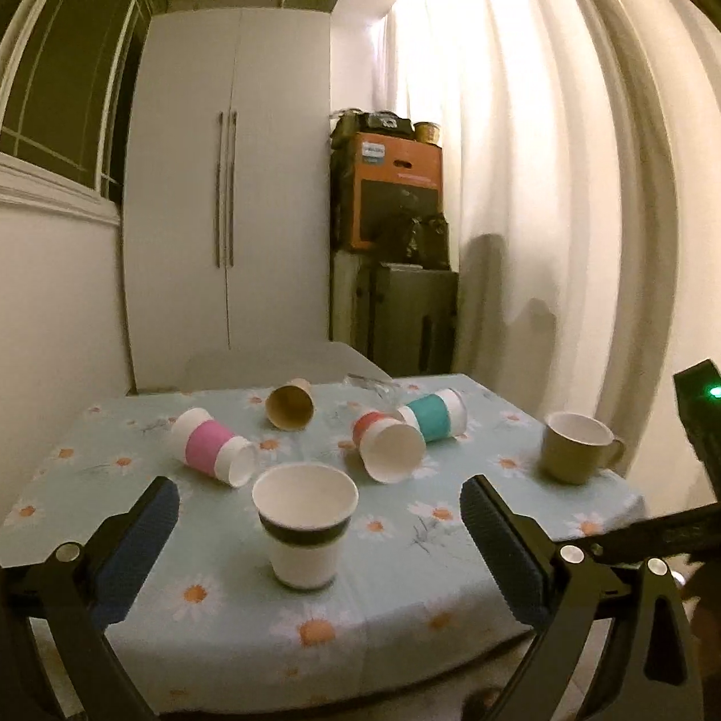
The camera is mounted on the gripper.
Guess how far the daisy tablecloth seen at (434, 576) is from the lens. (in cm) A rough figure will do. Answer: Depth: 26 cm.
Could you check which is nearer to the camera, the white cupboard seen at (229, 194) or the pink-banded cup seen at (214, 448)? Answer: Closer: the pink-banded cup
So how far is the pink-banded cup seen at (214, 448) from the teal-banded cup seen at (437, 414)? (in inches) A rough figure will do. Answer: Roughly 11 in.
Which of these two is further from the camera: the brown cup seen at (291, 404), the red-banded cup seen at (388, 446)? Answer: The brown cup is more distant.
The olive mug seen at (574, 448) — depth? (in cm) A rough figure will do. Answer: About 34 cm from the camera.
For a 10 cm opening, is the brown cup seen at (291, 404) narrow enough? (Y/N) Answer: Y.
